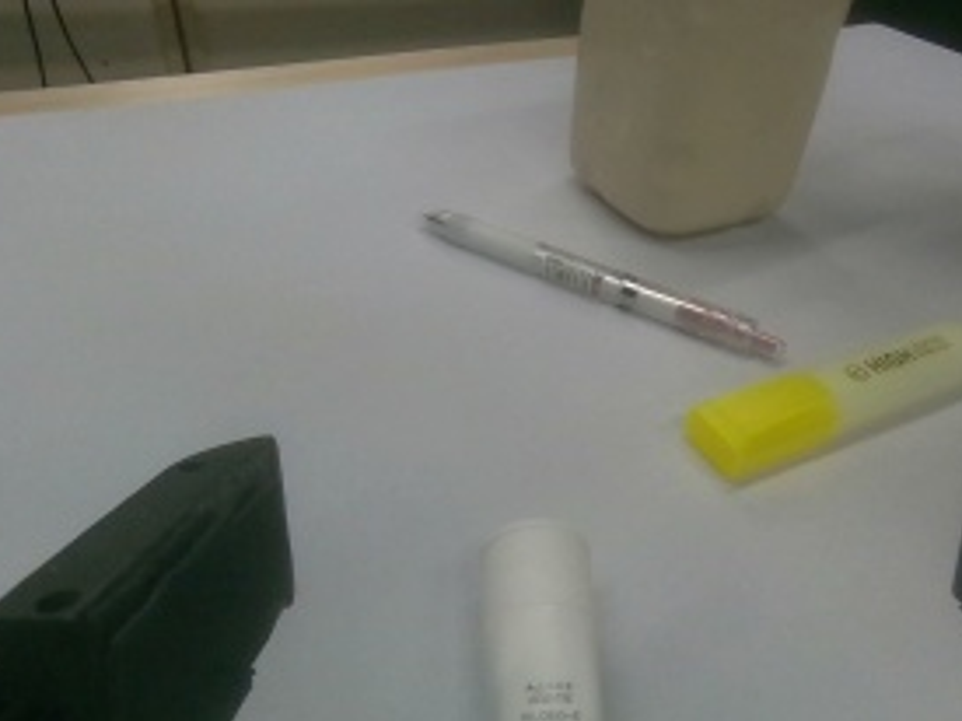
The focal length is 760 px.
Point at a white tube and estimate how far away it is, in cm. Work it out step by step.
Location: (543, 684)
Opposite edges: (491, 686), (599, 678)
Size in pixels = √((599 - 491)² + (686 - 678)²) = 108 px
Real size ≈ 2.0 cm
Distance = focal length × real size / size in pixels = 760 × 2.0 / 108 = 14.1 cm
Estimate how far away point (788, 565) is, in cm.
19.4
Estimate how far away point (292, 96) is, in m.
0.396
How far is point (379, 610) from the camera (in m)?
0.173
